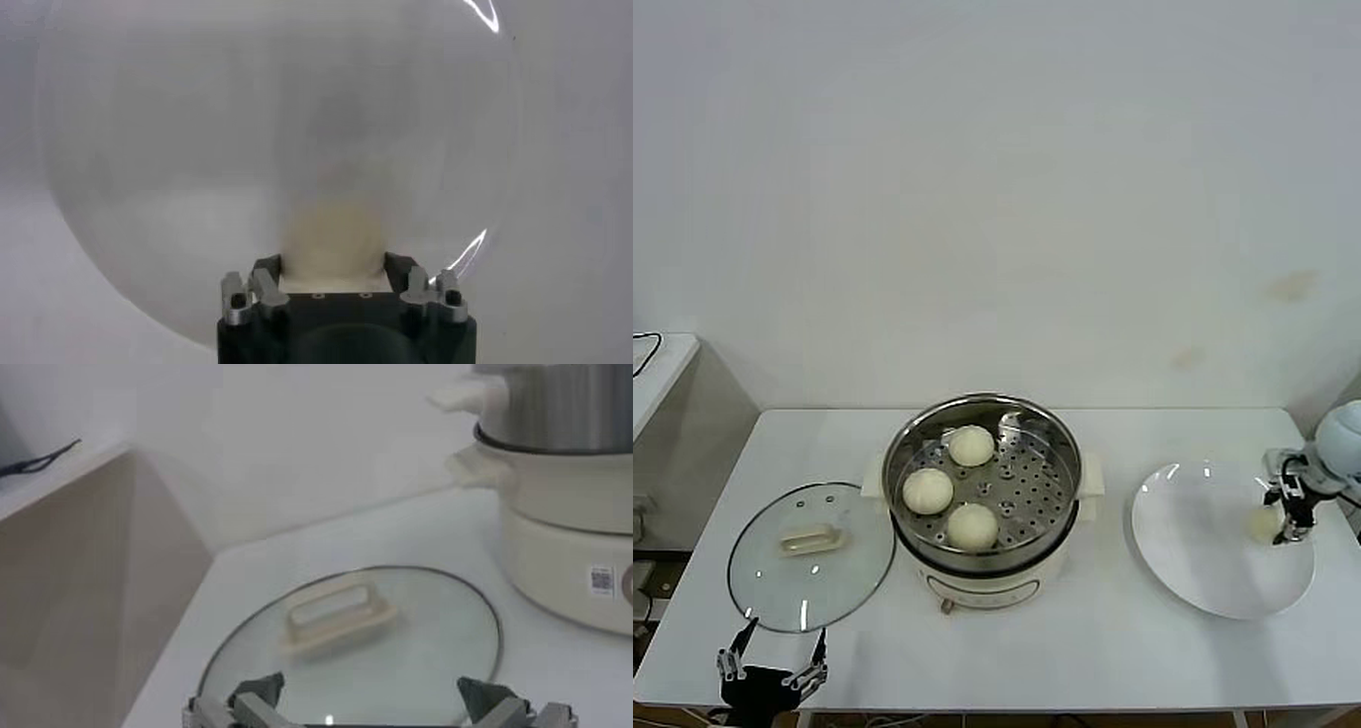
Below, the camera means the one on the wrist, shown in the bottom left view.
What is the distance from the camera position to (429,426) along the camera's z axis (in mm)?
656

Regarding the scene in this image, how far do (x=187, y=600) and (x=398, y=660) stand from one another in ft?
1.73

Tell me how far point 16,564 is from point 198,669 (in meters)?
0.52

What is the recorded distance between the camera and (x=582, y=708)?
10.86 inches

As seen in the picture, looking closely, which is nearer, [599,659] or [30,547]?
[599,659]

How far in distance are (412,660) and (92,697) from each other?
79.9 centimetres

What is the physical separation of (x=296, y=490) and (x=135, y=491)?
0.845 feet

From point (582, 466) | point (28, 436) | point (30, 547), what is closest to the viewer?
point (582, 466)

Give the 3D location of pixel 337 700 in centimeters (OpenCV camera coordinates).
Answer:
(1.8, 12.7, 35.9)

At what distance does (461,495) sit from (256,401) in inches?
12.88

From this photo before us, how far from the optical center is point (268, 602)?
540mm

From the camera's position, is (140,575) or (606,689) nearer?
(606,689)

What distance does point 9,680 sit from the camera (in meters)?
0.92

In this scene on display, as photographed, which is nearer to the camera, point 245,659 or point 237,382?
point 245,659

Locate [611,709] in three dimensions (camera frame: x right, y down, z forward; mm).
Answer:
(193, 107, 267)

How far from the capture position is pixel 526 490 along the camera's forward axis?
0.32 meters

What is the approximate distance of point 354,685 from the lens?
14.48 inches

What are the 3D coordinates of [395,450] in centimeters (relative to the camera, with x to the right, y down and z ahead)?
(12.1, -14.3, 67.5)

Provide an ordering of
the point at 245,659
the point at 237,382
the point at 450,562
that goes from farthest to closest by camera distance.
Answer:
the point at 237,382 > the point at 450,562 > the point at 245,659

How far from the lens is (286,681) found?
15.74 inches

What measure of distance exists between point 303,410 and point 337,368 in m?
0.07

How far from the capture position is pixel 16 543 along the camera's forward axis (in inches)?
30.88

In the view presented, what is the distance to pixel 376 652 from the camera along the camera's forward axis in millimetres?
396
